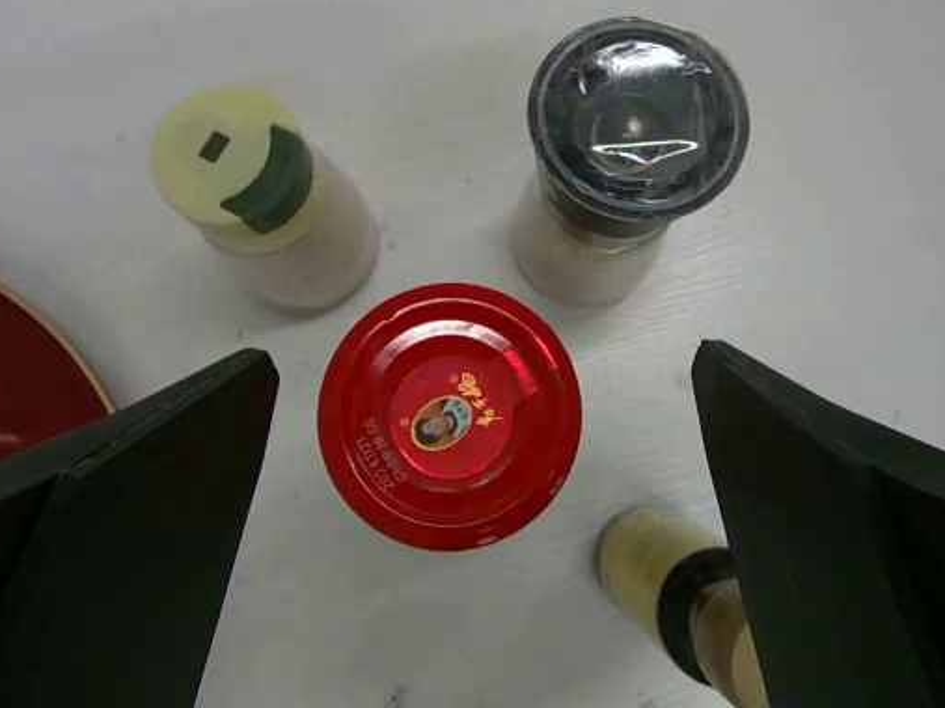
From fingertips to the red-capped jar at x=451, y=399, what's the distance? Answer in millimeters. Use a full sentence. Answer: The distance from the fingertips to the red-capped jar at x=451, y=399 is 37 mm.
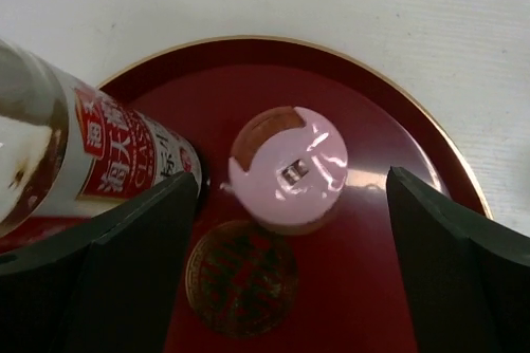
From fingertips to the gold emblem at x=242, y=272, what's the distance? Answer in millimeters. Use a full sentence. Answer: The distance from the fingertips to the gold emblem at x=242, y=272 is 134 mm.
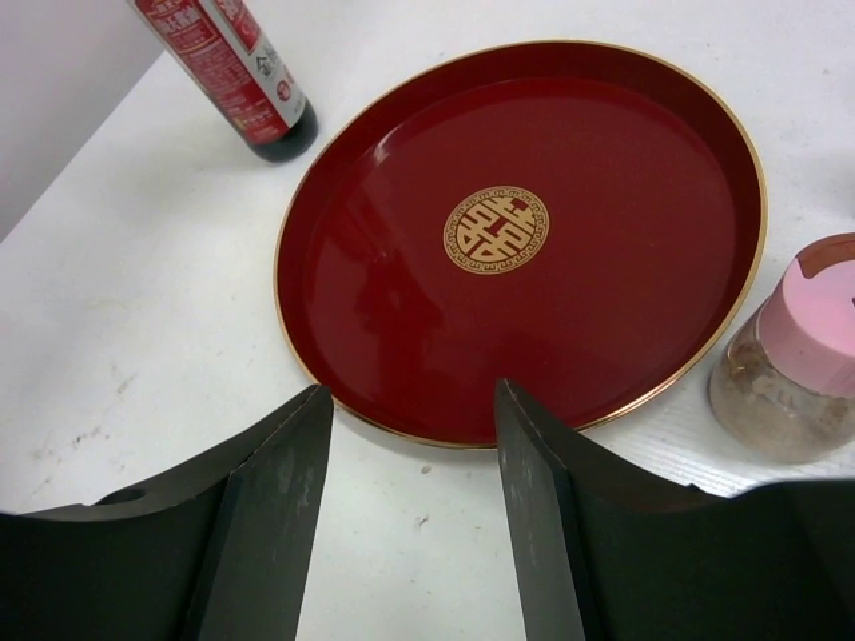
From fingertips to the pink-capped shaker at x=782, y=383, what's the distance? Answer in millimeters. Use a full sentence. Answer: The distance from the fingertips to the pink-capped shaker at x=782, y=383 is 140 mm.
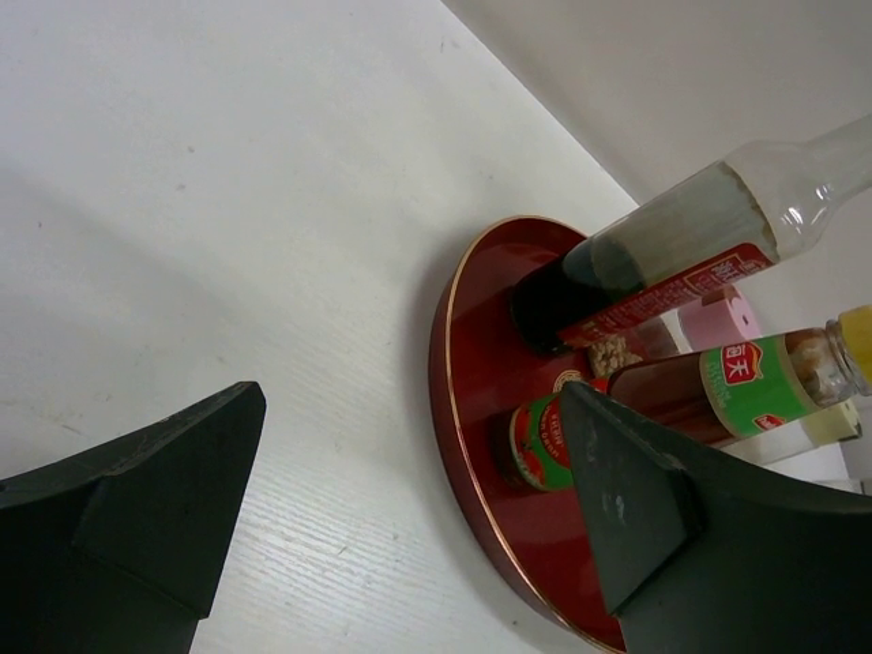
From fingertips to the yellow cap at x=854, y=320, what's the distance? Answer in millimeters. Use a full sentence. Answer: The distance from the fingertips to the yellow cap at x=854, y=320 is 172 mm.
